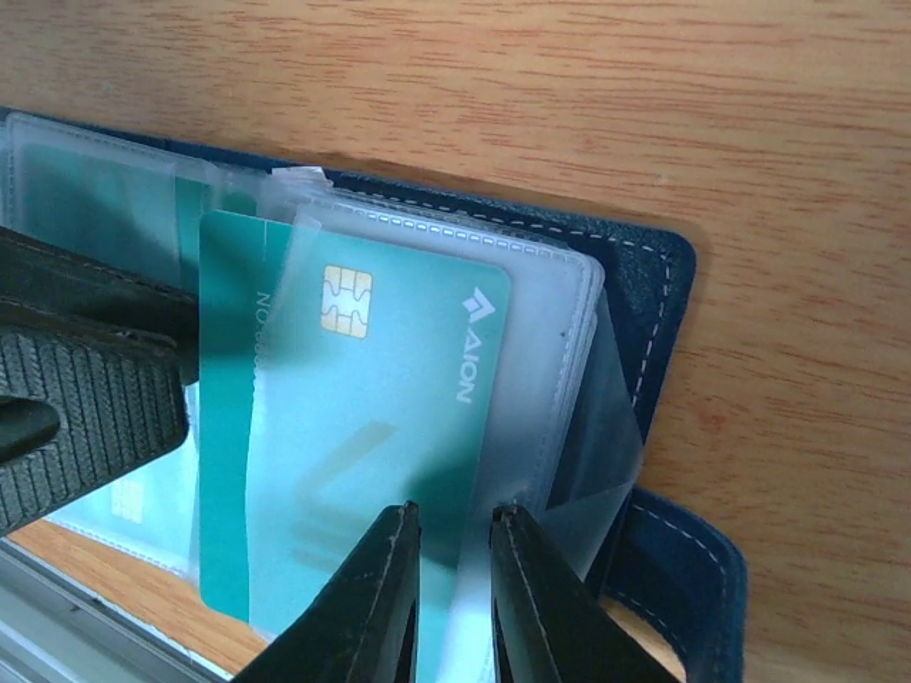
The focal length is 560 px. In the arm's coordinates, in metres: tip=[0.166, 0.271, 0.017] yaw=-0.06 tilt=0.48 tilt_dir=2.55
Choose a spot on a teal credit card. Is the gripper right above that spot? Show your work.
Teal credit card: pixel (349, 349)
Spot straight below the gripper: (455, 535)
Gap right in the image: about -0.017 m
Gap up in the image: about 0.032 m
Image right, in the arm's axes = (cos(yaw), sin(yaw)) = (cos(-0.06), sin(-0.06)) = (0.998, -0.060)
Image up, in the arm's axes = (-sin(yaw), cos(yaw)) = (0.060, 0.998)
Move = gap right * image right + gap up * image up = -0.017 * (0.998, -0.060) + 0.032 * (0.060, 0.998) = (-0.015, 0.033) m
Target = tip + move = (0.166, 0.271) + (-0.015, 0.033) = (0.151, 0.304) m
Distance to move = sqrt((-0.015)^2 + 0.033^2) = 0.036 m
Lined up (within 0.02 m)? 0.036 >= 0.02, so no
